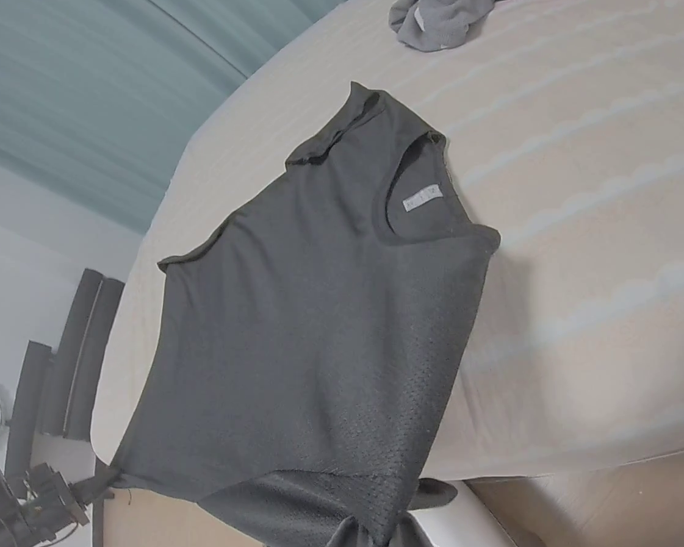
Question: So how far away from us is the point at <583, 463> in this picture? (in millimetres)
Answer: Maybe 138 mm.

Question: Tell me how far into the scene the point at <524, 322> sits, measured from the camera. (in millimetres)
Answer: Somewhere near 175 mm.

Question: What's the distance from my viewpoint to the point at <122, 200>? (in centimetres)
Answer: Somewhere near 218.8 cm.

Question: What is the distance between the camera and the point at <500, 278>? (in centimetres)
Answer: I'd say 19.8 cm.

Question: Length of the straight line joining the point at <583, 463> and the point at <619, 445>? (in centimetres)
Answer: About 2.7 cm, straight-line.

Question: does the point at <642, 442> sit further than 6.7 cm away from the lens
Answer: Yep.

